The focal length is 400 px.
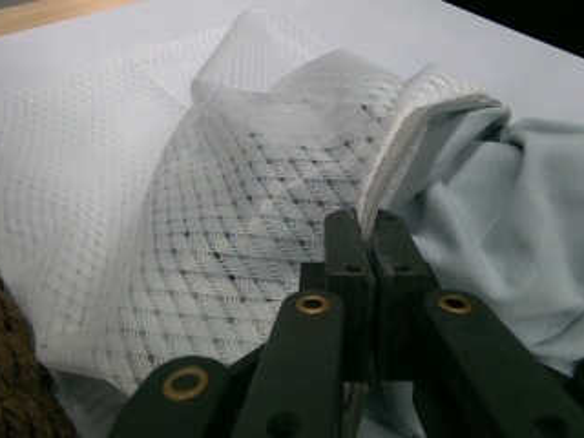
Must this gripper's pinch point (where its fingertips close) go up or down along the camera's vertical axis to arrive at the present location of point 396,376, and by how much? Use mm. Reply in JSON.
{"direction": "down", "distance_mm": 23}

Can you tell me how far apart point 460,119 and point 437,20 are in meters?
0.297

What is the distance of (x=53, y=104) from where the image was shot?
27.2 centimetres

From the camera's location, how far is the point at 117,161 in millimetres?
241

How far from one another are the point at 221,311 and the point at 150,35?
11.50 inches

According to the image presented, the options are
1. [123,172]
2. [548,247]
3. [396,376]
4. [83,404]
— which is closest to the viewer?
[396,376]

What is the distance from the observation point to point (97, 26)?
0.343 m

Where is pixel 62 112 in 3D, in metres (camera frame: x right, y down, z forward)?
(-0.149, -0.070, 0.268)

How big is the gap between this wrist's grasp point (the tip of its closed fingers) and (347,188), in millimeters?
20

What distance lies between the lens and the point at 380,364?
0.255ft

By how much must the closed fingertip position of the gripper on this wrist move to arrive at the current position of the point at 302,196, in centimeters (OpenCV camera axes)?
(-1.4, -1.5, 1.9)

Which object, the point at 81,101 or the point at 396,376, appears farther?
the point at 81,101

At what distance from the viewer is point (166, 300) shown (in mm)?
132

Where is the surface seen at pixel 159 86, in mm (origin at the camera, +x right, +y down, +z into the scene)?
(-95, -95, 291)

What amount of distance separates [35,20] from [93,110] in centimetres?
18.3

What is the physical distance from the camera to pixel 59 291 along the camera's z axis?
18.7 cm

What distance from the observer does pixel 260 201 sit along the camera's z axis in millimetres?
136

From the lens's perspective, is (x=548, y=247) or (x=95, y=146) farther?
(x=95, y=146)

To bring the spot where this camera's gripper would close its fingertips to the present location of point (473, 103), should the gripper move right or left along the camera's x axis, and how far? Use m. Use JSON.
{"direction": "right", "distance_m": 0.045}

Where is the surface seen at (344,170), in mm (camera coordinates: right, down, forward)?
(17, -15, 126)

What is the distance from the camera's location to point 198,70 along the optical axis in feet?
0.999

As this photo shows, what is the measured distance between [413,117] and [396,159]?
1.4 cm

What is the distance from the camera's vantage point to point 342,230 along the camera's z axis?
0.097 metres

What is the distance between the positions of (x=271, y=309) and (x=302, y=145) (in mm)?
58

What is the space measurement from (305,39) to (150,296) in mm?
279

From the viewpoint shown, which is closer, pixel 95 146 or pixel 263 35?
pixel 95 146

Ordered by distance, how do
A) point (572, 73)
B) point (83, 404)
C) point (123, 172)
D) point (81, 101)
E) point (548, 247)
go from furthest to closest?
point (572, 73) > point (81, 101) > point (123, 172) > point (83, 404) > point (548, 247)
